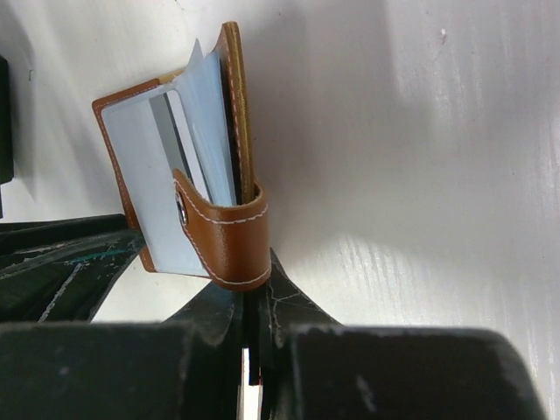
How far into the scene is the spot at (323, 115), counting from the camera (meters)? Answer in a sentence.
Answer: The range from the camera to the spot at (323, 115) is 0.139 meters.
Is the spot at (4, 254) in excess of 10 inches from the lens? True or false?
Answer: false
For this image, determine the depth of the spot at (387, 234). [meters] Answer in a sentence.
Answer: The depth of the spot at (387, 234) is 0.144 meters.
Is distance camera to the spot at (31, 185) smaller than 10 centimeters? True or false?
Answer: false
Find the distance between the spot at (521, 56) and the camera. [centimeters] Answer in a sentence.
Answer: Seen from the camera, the spot at (521, 56) lies at a depth of 10.5 centimeters.
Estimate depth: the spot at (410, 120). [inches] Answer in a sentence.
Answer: The distance between the lens and the spot at (410, 120) is 4.9 inches.
